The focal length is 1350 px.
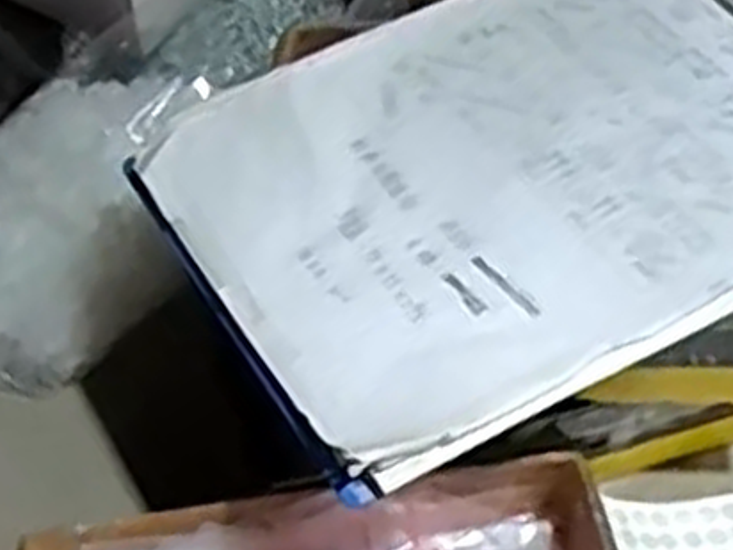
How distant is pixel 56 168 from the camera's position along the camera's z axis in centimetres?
70.9

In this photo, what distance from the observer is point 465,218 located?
1.847 feet

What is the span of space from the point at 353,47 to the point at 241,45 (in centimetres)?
19.6

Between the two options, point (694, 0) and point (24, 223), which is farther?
point (24, 223)

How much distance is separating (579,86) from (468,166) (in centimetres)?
6.7

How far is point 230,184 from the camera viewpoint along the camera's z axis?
57.3cm

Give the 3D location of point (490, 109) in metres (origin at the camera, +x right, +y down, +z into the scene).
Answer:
(0.054, -0.073, 0.600)

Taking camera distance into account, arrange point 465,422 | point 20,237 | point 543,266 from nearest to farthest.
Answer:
1. point 465,422
2. point 543,266
3. point 20,237

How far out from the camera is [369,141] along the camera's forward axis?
59.0cm

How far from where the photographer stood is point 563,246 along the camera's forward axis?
21.54 inches

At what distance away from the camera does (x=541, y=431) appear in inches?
23.56

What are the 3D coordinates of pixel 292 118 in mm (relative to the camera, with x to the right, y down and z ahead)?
(-33, -70, 601)

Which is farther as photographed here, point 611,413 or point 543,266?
point 611,413

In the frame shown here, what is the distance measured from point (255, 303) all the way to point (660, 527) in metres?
0.233

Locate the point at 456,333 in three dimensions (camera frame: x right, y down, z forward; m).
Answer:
(0.034, 0.023, 0.520)

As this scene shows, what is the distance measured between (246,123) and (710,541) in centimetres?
29.0

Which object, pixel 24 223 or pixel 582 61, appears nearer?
pixel 582 61

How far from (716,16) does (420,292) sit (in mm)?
203

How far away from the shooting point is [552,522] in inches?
23.72

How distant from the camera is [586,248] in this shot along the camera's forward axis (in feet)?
1.787

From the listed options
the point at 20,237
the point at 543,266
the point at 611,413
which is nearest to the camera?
the point at 543,266

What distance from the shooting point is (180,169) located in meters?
0.580

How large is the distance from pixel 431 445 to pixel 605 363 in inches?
2.95
